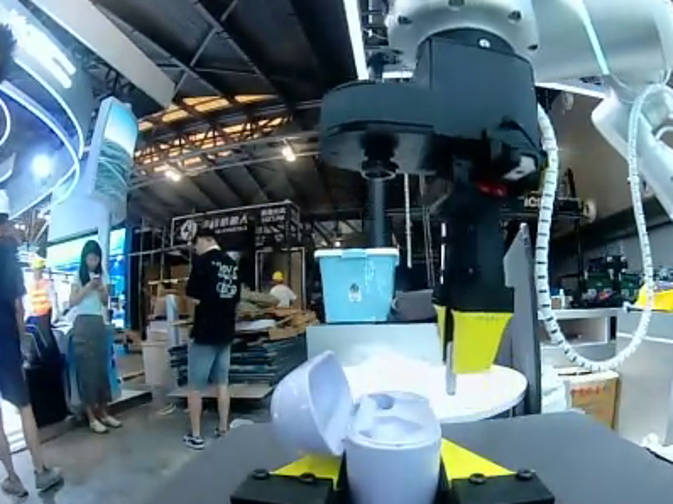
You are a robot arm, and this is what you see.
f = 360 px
> So how far away from us is the surface at column 391, row 122 in this picture? I need it in meters. Return JSON.
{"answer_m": 0.15}
> Compute the depth of the surface at column 142, row 432 in camera coordinates. I need it in meters. Return JSON.
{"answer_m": 2.25}
> Estimate the distance that separates the surface at column 87, row 256 and the surface at column 607, row 279. I need it in meters. Return JSON.
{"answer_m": 6.13}
> How far does the surface at column 87, row 256 lie from the point of view of this shot? I need it in meters. Return JSON.
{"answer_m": 2.60}
